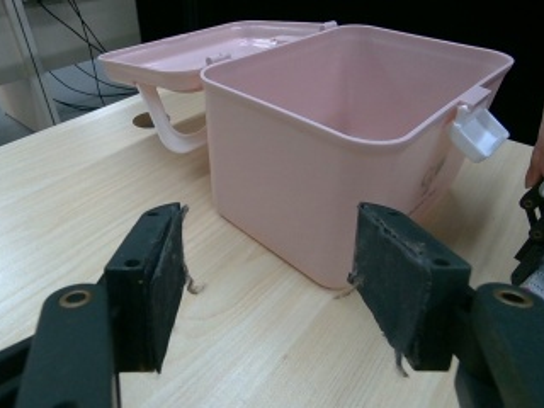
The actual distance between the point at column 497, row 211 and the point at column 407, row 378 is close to 21.2 cm.
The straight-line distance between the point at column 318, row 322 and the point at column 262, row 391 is 6.2 cm.
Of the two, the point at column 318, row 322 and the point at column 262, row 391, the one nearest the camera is the point at column 262, row 391.
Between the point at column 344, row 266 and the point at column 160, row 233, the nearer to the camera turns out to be the point at column 160, row 233.
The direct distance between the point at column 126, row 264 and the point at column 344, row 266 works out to 20.4 cm.
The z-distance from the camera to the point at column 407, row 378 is 23.0 cm.
